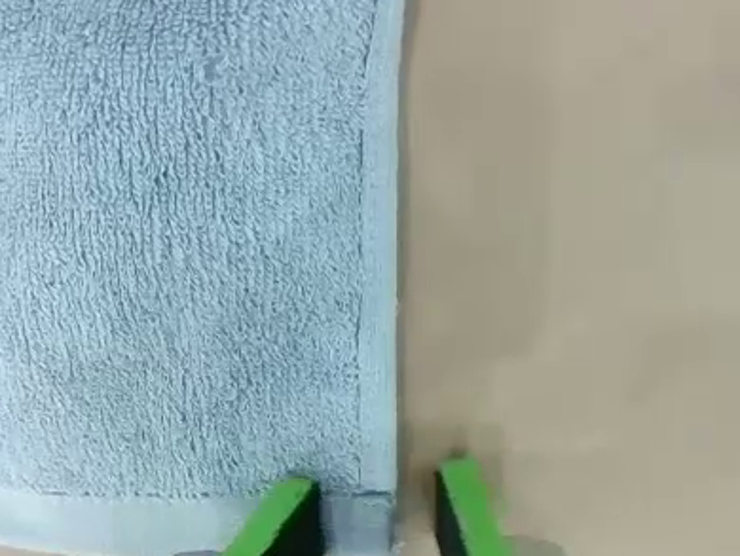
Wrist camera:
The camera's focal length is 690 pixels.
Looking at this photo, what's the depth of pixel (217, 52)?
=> 12.5 centimeters
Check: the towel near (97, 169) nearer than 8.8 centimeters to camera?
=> no
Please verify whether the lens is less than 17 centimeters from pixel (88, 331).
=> yes
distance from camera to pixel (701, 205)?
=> 14.0 centimeters
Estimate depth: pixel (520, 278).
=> 14.0 centimeters
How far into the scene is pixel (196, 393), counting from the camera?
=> 14.1 centimeters
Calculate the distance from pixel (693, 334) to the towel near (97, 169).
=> 13.4 centimeters
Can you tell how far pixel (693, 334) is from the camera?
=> 14.7 centimeters
